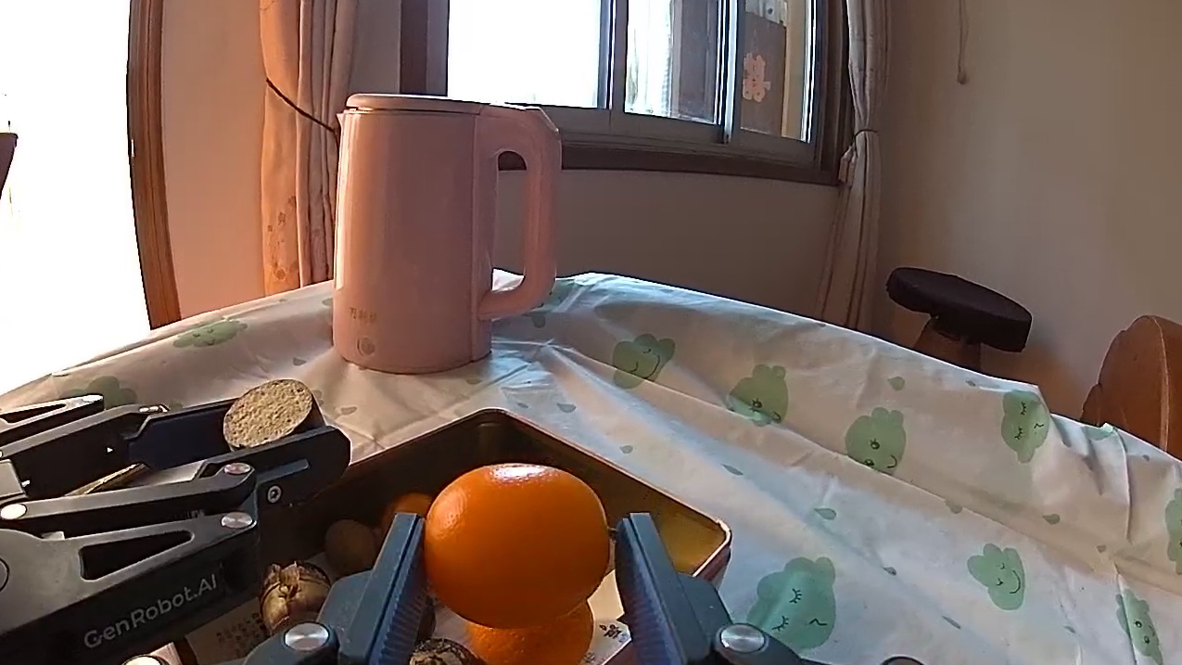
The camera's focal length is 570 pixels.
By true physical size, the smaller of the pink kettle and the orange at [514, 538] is the orange.
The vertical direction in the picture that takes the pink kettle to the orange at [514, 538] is down.
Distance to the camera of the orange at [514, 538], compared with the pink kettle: closer.
